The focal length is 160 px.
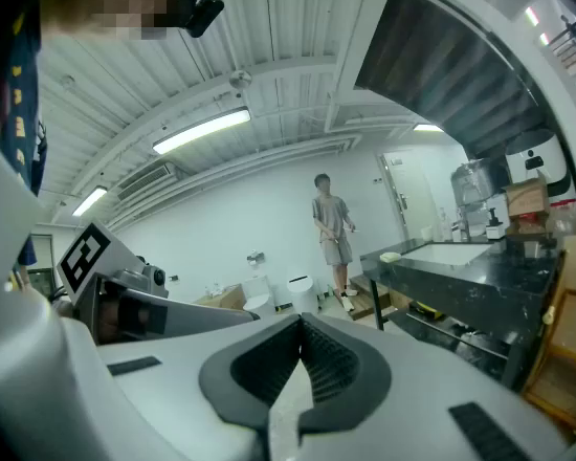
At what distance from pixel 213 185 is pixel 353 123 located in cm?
263.9

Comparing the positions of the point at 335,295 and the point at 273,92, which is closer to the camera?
the point at 273,92

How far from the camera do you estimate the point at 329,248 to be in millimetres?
2082

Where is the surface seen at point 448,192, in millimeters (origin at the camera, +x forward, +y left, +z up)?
(2528, -3661, 938)

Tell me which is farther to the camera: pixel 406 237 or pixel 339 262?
pixel 406 237

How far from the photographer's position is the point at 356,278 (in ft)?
8.15

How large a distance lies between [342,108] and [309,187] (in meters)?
1.41

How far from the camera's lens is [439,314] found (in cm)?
66.0

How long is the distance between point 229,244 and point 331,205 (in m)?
1.86

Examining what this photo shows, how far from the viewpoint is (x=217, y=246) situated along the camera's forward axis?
9.057 feet

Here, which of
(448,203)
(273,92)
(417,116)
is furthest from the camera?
(448,203)

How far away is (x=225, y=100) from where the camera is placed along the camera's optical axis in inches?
61.44

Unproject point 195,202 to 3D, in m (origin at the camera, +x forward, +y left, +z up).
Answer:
(2.845, 1.792, 0.540)

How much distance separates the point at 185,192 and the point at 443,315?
3923mm

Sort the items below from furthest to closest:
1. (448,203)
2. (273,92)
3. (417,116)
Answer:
(448,203) > (417,116) > (273,92)

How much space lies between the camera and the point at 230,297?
223.3cm

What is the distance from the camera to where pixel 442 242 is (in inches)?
26.00

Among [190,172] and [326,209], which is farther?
[190,172]

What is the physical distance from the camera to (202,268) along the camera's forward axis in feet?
9.00

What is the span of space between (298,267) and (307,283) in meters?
0.46

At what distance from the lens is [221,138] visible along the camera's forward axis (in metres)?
2.20

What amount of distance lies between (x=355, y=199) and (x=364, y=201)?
0.19 m

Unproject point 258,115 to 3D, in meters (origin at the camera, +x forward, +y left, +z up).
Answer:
(1.730, 0.395, 1.425)
